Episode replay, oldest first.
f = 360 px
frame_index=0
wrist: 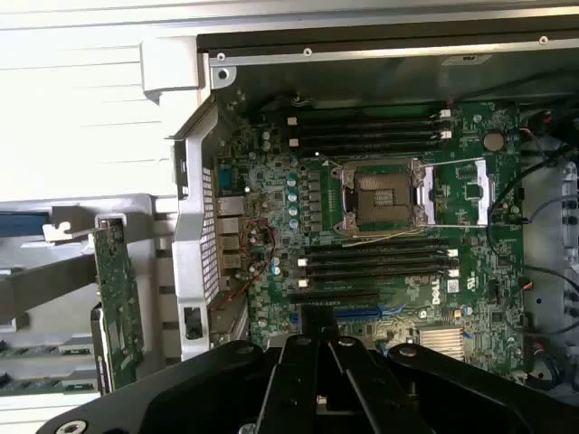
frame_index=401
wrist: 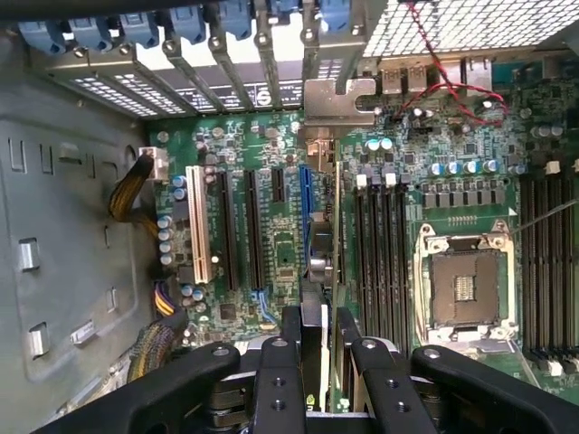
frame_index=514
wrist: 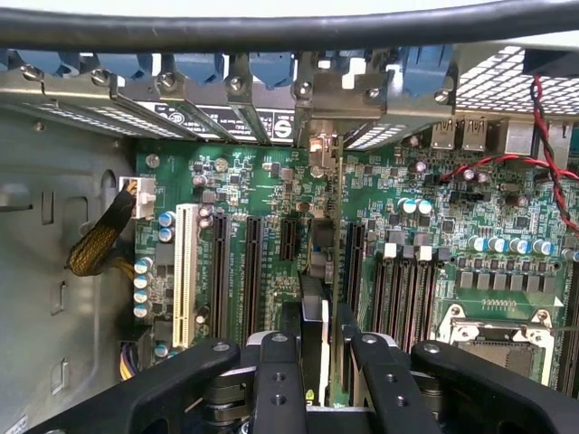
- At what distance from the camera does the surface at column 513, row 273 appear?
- Maybe 22.0 cm.
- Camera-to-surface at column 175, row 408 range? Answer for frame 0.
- 8.5 cm from the camera.
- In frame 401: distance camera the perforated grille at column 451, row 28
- Around 18.8 cm.
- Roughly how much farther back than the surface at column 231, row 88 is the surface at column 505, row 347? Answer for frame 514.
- It's 11.8 cm deeper.
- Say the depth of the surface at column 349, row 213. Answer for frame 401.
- 26.8 cm from the camera.
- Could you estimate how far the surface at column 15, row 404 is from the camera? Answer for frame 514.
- Its depth is about 14.1 cm.
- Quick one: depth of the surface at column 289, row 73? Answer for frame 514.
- That's 9.6 cm.
